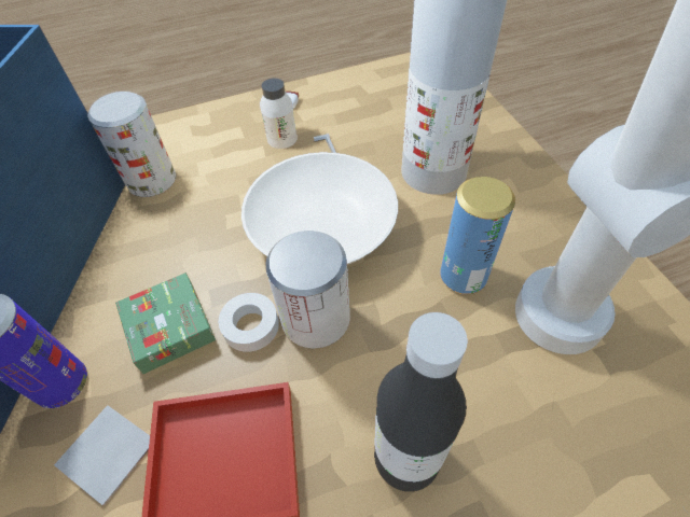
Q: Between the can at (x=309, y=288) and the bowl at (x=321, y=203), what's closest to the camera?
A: can
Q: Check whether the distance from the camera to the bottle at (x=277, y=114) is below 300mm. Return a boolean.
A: False
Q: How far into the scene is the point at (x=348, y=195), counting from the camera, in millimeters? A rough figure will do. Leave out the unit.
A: 618
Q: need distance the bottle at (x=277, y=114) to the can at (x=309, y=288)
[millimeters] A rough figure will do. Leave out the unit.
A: 323
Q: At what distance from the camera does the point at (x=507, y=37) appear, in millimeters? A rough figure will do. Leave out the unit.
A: 2130
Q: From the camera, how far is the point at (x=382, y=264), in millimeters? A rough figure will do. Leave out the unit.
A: 562
